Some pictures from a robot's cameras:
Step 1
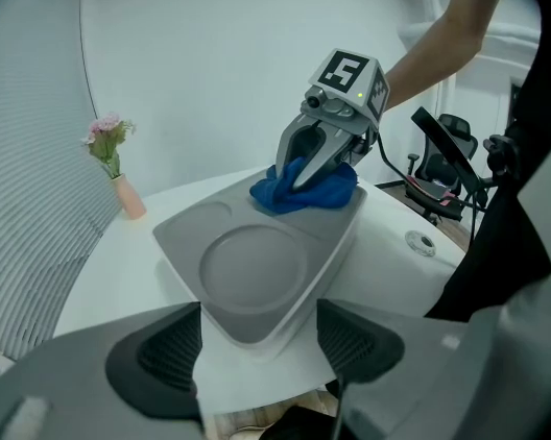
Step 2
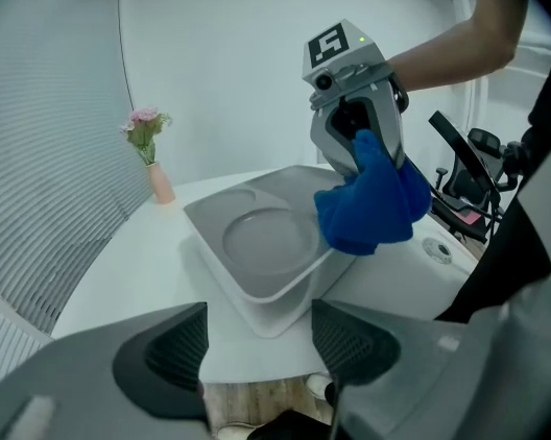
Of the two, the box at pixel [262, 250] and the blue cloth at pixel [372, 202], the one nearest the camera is the blue cloth.
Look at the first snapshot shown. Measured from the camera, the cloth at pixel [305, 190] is 194 mm away.
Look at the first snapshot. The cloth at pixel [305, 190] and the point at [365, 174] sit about 2018 mm from each other.
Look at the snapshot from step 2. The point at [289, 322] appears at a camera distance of 138 mm.
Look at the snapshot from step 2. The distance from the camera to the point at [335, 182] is 239 mm.
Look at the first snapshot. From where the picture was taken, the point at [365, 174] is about 1811 mm away.
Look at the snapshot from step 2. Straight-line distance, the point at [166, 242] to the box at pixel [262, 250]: 250 mm.
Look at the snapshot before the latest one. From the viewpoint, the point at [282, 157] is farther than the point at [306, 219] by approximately 42 mm.
